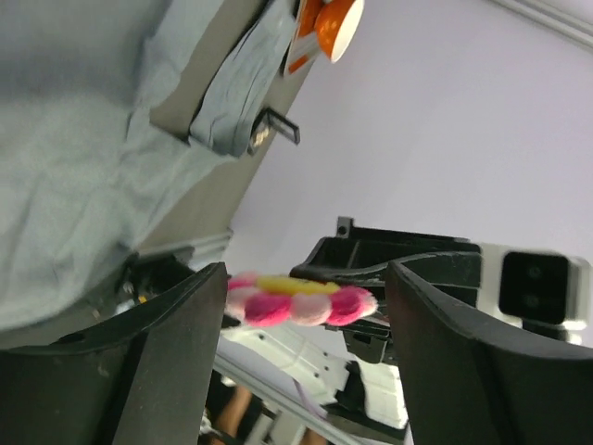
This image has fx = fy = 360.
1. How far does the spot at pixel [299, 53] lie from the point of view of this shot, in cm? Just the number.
66.6
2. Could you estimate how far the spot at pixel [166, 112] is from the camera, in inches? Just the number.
15.2
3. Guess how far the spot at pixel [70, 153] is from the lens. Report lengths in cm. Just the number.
28.0
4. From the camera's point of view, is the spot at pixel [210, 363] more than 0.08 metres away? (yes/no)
Yes
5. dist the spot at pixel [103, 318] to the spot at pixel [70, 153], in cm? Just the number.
28.1
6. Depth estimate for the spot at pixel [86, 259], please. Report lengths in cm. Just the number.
38.4
